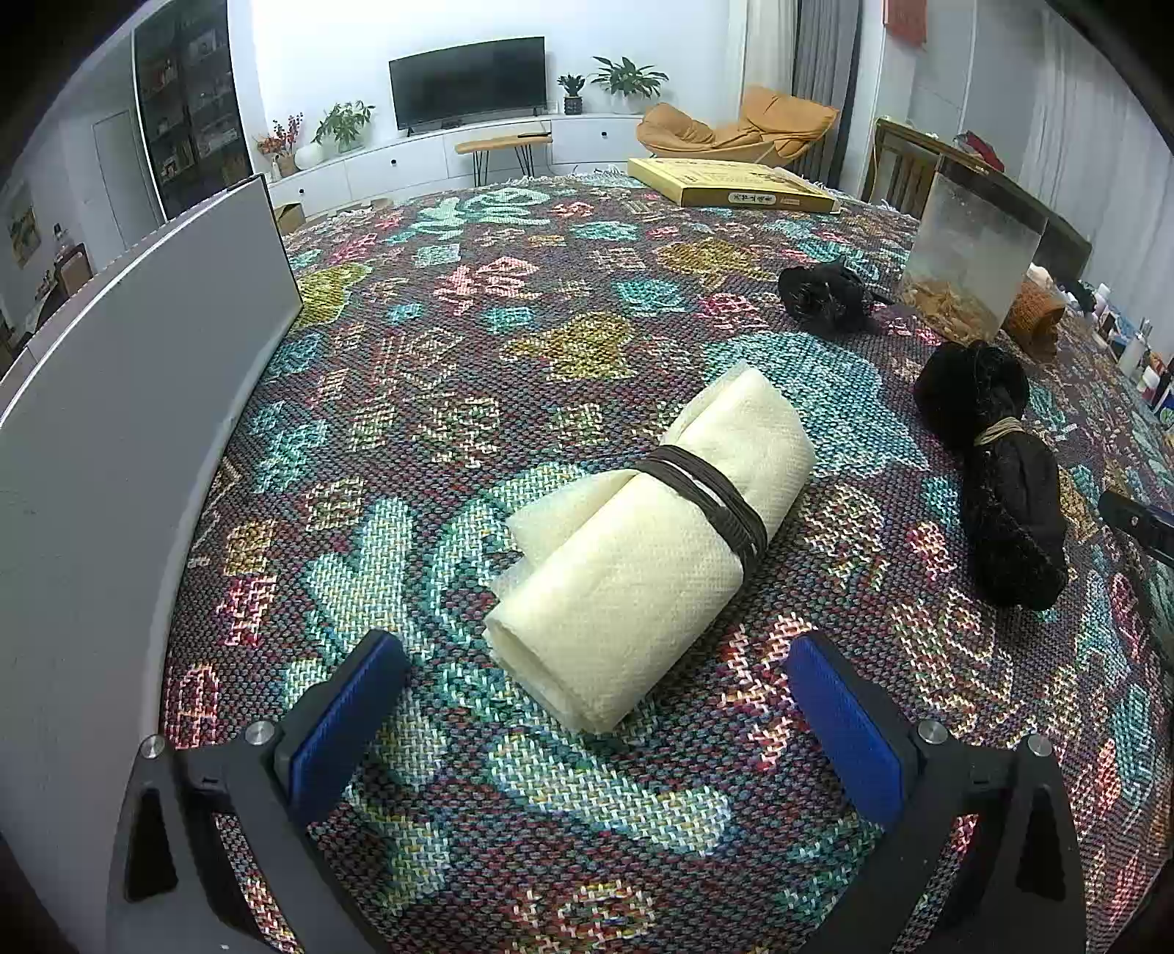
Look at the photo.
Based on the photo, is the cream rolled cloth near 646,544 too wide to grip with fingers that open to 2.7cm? Yes.
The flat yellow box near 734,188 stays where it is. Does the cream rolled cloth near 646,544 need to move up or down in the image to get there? Up.
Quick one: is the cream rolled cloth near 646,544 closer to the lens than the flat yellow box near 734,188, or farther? Closer.
